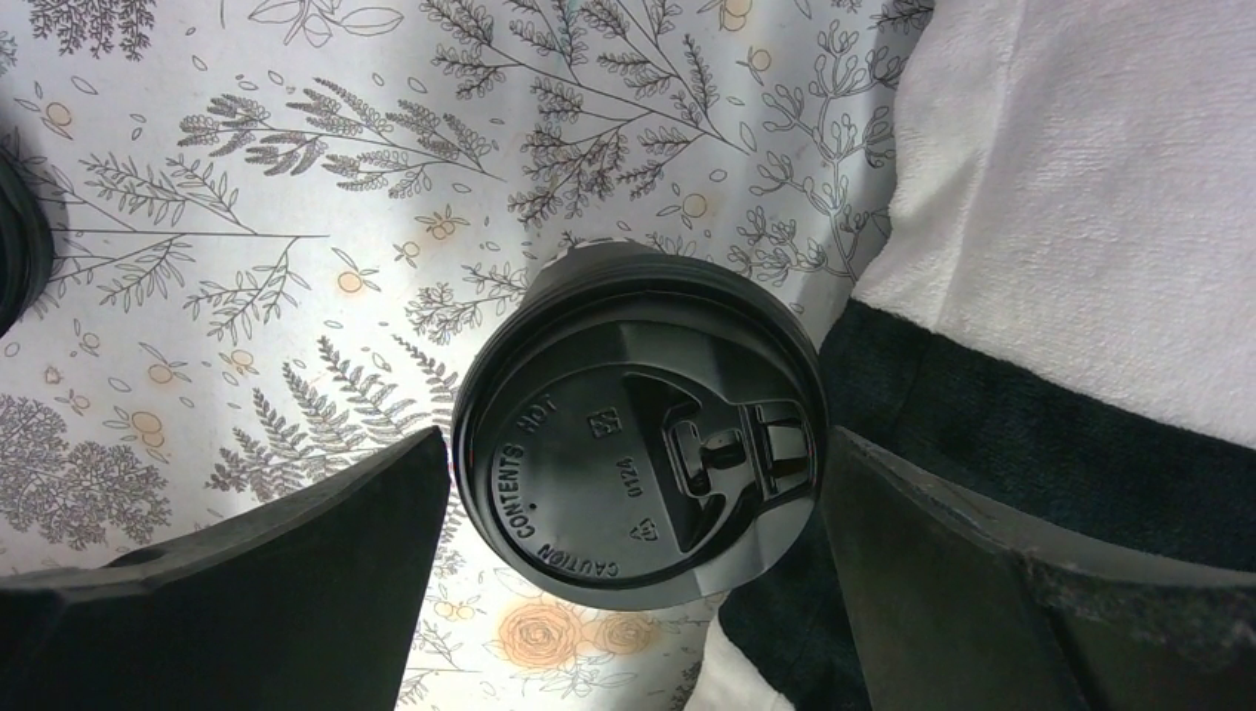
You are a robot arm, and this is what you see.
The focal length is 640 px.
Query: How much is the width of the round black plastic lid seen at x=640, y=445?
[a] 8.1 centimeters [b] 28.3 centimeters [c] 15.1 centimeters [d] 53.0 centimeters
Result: [a] 8.1 centimeters
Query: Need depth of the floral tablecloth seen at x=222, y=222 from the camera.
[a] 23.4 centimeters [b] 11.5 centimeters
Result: [a] 23.4 centimeters
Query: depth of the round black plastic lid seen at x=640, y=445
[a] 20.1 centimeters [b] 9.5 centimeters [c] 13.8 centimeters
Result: [c] 13.8 centimeters
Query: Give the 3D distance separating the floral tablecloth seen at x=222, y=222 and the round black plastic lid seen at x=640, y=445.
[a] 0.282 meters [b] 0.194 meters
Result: [b] 0.194 meters
